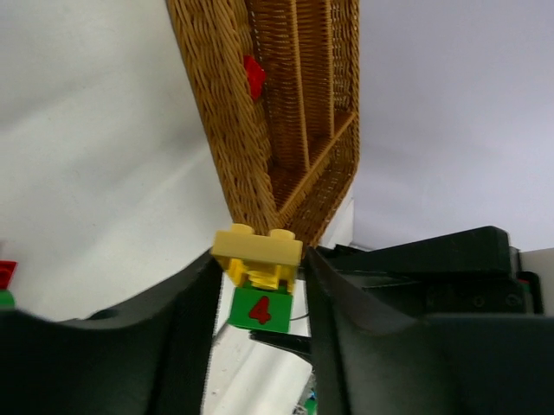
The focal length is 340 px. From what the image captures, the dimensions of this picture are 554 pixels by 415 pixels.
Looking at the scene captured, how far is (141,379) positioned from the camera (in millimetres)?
62

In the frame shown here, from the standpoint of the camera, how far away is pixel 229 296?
441 millimetres

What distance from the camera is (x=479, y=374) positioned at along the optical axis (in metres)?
0.031

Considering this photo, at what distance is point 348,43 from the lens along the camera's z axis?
0.482 metres

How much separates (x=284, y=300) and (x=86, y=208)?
165 mm

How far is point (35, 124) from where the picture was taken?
0.661 ft

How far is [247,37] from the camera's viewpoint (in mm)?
345

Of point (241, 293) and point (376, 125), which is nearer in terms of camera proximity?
point (241, 293)

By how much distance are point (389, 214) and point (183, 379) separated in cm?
79.1

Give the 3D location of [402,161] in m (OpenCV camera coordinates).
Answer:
(0.264, -0.102, 0.708)

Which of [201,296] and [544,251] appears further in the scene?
[544,251]

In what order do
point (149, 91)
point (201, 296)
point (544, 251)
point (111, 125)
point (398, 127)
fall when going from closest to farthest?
point (201, 296) → point (544, 251) → point (111, 125) → point (149, 91) → point (398, 127)

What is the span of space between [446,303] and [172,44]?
27.3 centimetres

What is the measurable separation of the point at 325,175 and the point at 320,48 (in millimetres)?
239

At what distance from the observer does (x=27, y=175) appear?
0.669 feet

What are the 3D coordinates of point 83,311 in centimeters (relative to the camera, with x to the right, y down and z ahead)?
(-14.8, 7.9, 25.9)

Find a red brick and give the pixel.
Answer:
(253, 76)

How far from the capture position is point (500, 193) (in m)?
0.649
